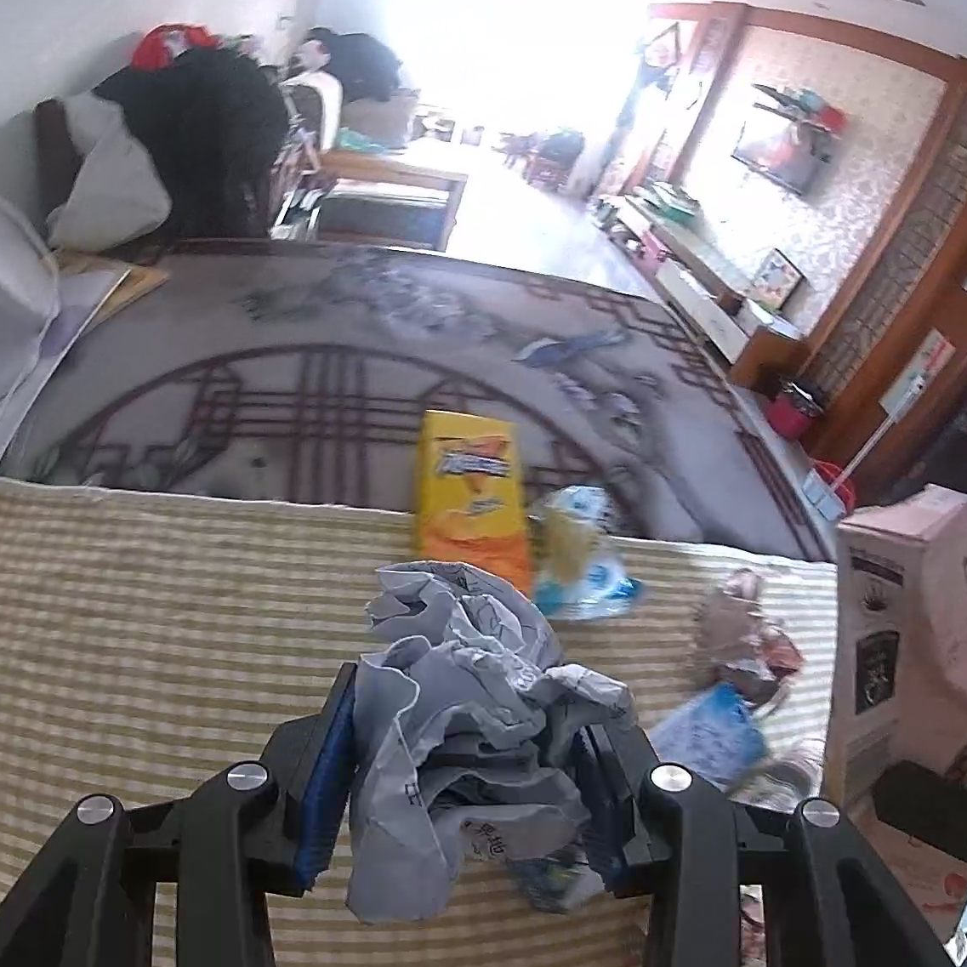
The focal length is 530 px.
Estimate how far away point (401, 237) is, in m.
1.730
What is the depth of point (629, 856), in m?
0.064
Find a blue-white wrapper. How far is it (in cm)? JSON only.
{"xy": [579, 564], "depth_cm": 27.9}
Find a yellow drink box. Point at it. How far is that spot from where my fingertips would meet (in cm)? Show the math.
Where the fingertips would meet: pixel (457, 687), depth ≈ 13.1 cm
Yellow drink box: pixel (468, 497), depth ≈ 28.2 cm
Ahead = object depth − fingertip depth = 28.2 − 13.1 = 15.1 cm
Right of the fingertips ≈ 0.6 cm
Down from the fingertips ≈ -6.4 cm
Distance = √(ahead² + right² + down²) = √(15.1² + 0.6² + (-6.4)²) = 16.4 cm
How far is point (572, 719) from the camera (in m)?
0.100
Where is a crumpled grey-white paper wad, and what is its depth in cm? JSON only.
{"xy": [468, 744], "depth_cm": 9.8}
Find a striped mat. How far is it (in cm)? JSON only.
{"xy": [120, 625], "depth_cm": 22.6}
